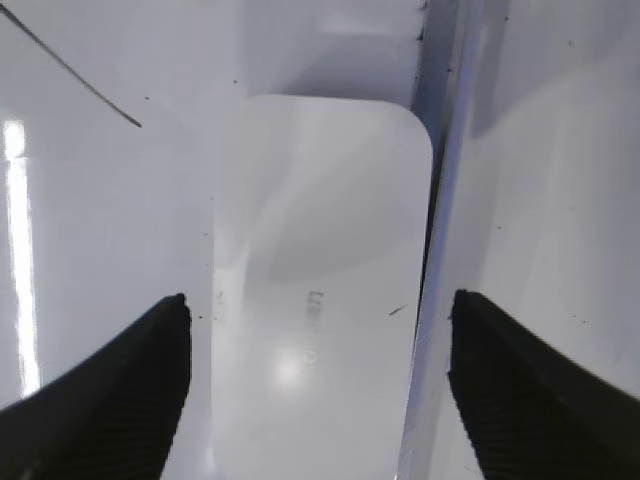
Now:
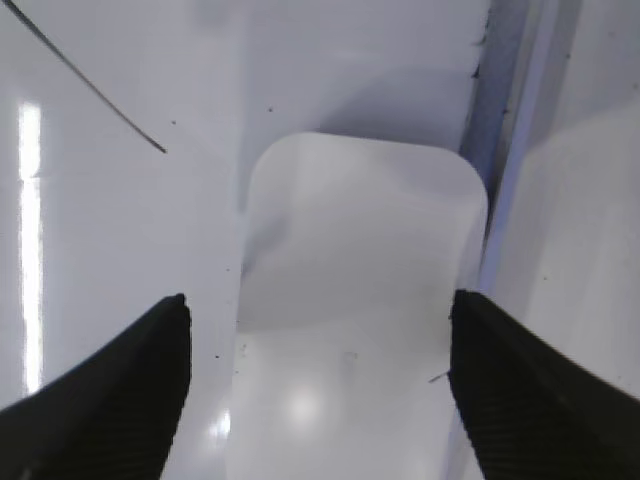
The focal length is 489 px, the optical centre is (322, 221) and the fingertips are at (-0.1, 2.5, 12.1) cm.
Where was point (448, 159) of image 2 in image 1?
[399, 115]
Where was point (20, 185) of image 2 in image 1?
[7, 165]
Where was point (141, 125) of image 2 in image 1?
[116, 102]
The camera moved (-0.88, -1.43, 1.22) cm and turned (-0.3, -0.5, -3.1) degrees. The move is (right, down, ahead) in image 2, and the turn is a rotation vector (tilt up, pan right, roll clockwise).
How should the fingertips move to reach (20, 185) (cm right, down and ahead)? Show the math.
In image 1: (7, 165)
Lens distortion: small
With the camera's turn undone = (7, 165) rotated by (0.3, 0.5, 3.1) degrees = (16, 146)
Shift in y = 146 − 185 = -39 px
Pixels from centre = 146 − 221 = -75 px
Depth = (focal length × move down − pixels from centre × move ahead) / shift = (489 × (-1.43) − (-75) × 1.22) / (-39) = (-699.27 − (-91.5)) / (-39) = -607.77 / (-39) = 15.6 cm
Right of the camera = (x − centre x) × depth / focal length = (20 − 322) × 15.6 / 489 = -9.6 cm
Down from the camera = (y − centre y) × depth / focal length = (185 − 221) × 15.6 / 489 = -1.1 cm
From the fingertips = (right, down, depth) − fingertips = (-9.6, -1.1, 15.6) − (-0.1, 2.5, 12.1) = (-9.5, -3.6, 3.5) cm
Would closing now pinch that exact spot? no
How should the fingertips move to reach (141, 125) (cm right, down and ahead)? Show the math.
In image 1: (116, 102)
Lens distortion: small
With the camera's turn undone = (116, 102) rotated by (0.3, 0.5, 3.1) degrees = (128, 89)
Shift in y = 89 − 125 = -36 px
Pixels from centre = 89 − 221 = -132 px
Depth = (focal length × move down − pixels from centre × move ahead) / shift = (489 × (-1.43) − (-132) × 1.22) / (-36) = (-699.27 − (-161.04)) / (-36) = -538.23 / (-36) = 15.0 cm
Right of the camera = (x − centre x) × depth / focal length = (141 − 322) × 15.0 / 489 = -5.6 cm
Down from the camera = (y − centre y) × depth / focal length = (125 − 221) × 15.0 / 489 = -2.9 cm
From the fingertips = (right, down, depth) − fingertips = (-5.6, -2.9, 15.0) − (-0.1, 2.5, 12.1) = (-5.5, -5.4, 2.9) cm
Would closing now pinch that exact spot? no
